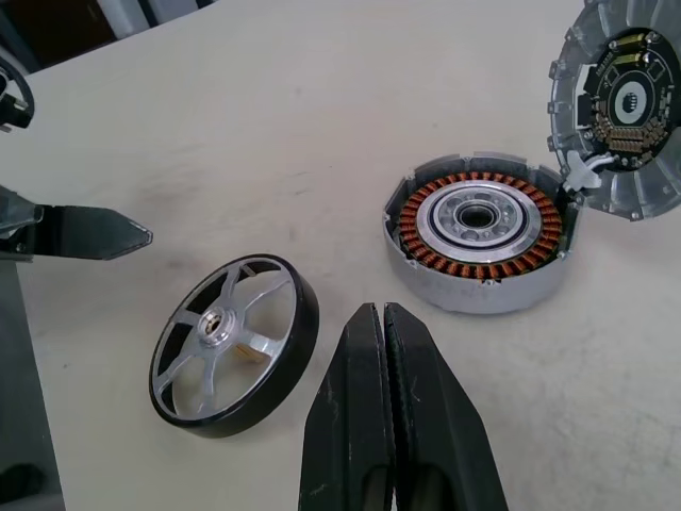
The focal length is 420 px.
The distance from the camera to the lid seen at (627, 108) is 16 cm.
In the real scene, the spot at (324, 285) and the rotor seen at (235, 342) are separated by 6 cm, point to point.
Measured in 3D, the distance from the lid seen at (627, 108) to the spot at (613, 98) is 1 cm.
From the viewpoint of this photo, the rotor seen at (235, 342) is 18 cm away.
The estimated depth of the copper-wound housing seen at (479, 229) from the camera is 20 cm.
From the viewpoint of this photo, the spot at (190, 172) is 33 cm away.
The copper-wound housing seen at (479, 229) lies at a distance from the spot at (190, 172) of about 23 cm.
